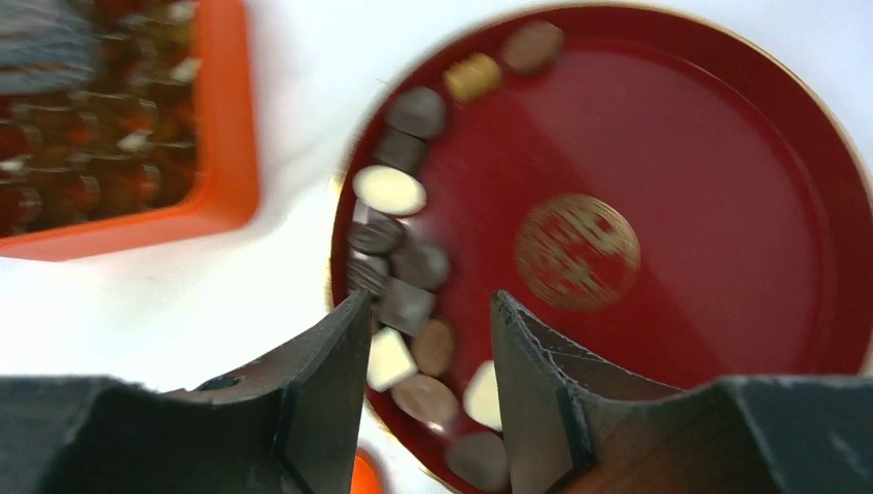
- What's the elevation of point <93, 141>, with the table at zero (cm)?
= 3.8
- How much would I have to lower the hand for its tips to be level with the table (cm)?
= 13.1
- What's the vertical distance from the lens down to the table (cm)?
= 27.9
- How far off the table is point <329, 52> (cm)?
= 0.0
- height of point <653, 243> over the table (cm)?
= 0.0
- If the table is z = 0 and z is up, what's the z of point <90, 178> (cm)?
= 3.8
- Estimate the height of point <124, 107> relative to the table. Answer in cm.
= 3.2
